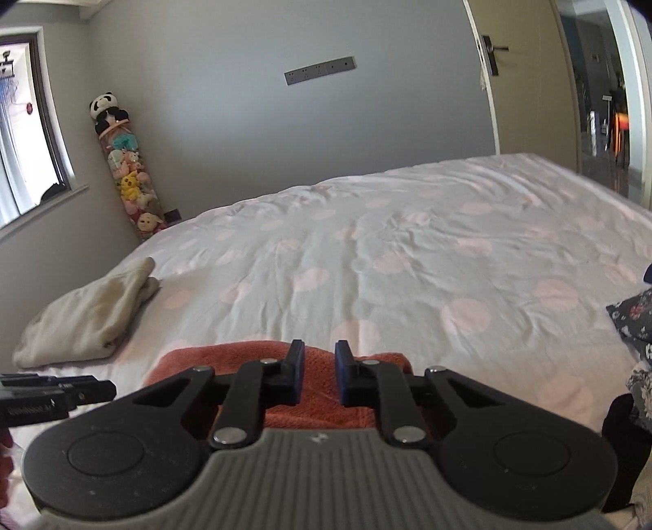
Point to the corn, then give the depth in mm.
Corn not found.

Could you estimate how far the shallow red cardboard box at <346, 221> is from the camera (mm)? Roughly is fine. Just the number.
Can't see any shallow red cardboard box.

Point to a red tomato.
Not found.

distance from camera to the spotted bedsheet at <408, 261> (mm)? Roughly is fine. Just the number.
511

